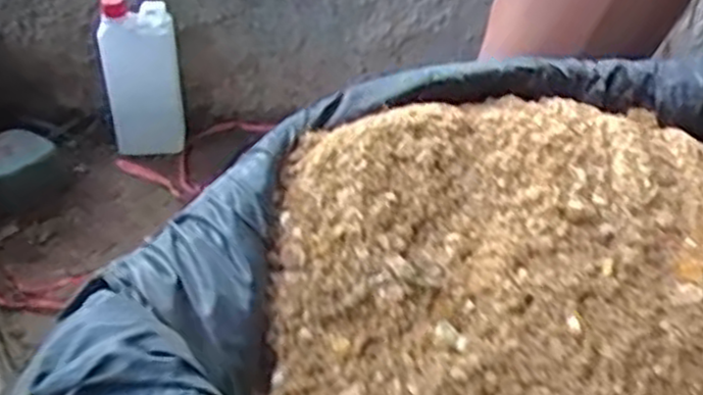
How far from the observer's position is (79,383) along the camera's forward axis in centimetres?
15.8

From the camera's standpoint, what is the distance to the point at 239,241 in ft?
0.659

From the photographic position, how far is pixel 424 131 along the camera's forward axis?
0.773 feet

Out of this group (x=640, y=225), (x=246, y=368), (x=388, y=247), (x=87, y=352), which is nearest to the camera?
(x=87, y=352)

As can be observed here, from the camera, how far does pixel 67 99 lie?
3.899 feet

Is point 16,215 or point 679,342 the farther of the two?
point 16,215

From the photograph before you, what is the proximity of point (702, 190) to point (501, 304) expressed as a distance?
0.088 m

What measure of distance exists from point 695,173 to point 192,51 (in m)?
0.943

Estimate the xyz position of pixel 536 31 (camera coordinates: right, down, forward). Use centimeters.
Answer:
(8.6, -7.7, 36.6)

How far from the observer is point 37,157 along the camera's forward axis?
1.048 meters

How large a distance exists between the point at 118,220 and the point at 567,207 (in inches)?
34.79

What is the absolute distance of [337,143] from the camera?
0.227 metres

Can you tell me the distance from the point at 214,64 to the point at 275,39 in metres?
0.108

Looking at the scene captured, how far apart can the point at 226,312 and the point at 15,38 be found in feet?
3.602

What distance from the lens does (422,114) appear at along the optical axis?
241mm

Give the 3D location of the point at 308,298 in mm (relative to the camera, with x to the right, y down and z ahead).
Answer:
(-11, 26, 199)

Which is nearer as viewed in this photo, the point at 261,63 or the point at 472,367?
the point at 472,367

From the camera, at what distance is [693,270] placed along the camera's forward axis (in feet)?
0.751

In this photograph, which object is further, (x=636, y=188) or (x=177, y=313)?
(x=636, y=188)

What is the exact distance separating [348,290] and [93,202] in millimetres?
918

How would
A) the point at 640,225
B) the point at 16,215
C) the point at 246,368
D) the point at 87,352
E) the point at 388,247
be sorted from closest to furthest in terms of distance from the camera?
1. the point at 87,352
2. the point at 246,368
3. the point at 388,247
4. the point at 640,225
5. the point at 16,215

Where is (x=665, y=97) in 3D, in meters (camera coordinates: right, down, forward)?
(0.109, -0.035, 0.272)

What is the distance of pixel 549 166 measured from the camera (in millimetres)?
237
